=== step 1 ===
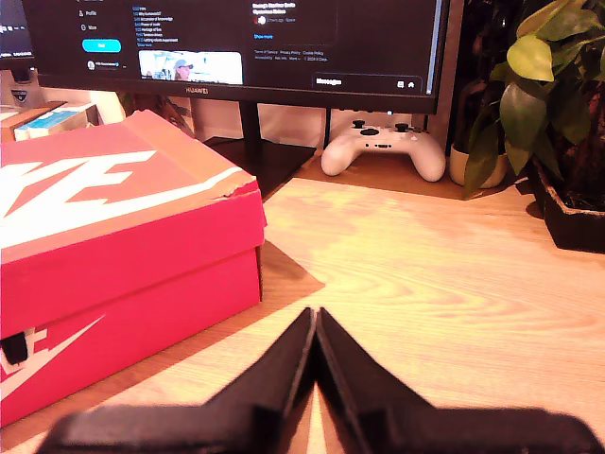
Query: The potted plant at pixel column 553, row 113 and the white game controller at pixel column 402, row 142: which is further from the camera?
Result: The white game controller.
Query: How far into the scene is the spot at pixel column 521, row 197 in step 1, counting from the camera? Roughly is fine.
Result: About 0.50 m.
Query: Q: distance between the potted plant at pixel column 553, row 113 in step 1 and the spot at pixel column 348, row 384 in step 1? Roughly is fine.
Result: About 0.39 m.
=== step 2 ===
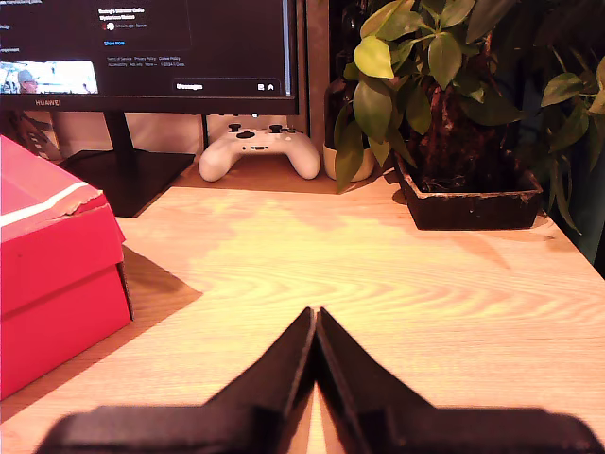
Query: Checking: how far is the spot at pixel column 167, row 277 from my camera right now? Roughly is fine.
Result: About 0.39 m.
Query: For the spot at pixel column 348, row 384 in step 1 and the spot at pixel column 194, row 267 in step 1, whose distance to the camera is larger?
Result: The spot at pixel column 194, row 267 in step 1.
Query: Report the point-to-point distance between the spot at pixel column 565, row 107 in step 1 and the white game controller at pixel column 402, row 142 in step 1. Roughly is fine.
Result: About 0.21 m.
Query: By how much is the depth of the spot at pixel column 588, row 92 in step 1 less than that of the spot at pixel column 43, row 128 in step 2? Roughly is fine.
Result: 0.26 m.
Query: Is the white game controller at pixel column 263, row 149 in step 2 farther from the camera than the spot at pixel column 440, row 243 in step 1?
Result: Yes.
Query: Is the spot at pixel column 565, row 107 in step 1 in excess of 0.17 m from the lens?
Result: Yes.
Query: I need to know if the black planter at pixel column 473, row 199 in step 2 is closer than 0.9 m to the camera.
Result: Yes.
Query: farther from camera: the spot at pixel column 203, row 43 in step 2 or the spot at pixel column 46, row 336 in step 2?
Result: The spot at pixel column 203, row 43 in step 2.
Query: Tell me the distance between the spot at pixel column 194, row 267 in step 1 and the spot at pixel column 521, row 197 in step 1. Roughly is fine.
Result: About 0.39 m.
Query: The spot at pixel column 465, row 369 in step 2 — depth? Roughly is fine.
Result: About 0.29 m.
